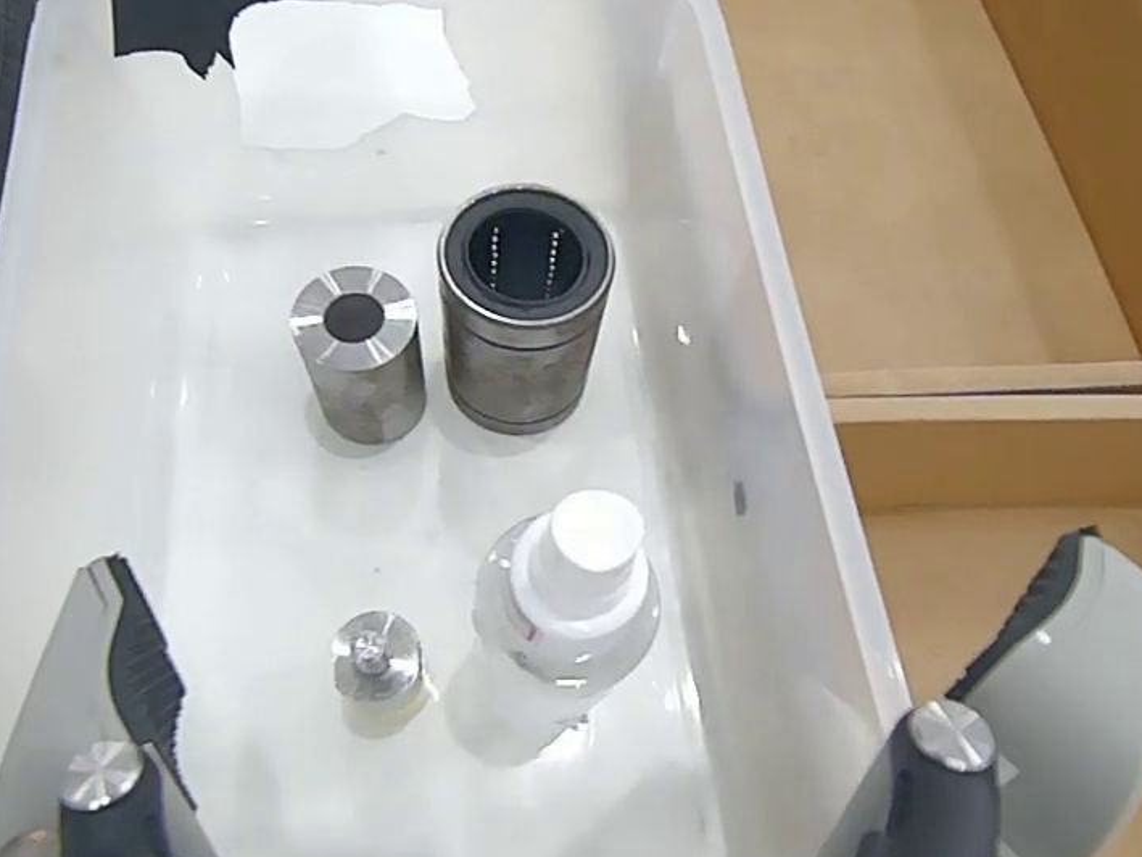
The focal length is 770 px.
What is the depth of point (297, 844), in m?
0.226
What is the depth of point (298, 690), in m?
0.242
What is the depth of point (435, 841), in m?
0.230
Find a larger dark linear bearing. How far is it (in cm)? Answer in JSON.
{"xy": [527, 264], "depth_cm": 25.0}
